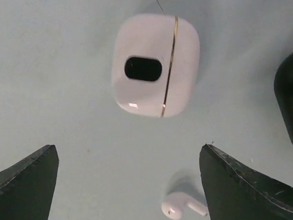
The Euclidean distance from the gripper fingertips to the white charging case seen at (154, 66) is 4.5 cm.
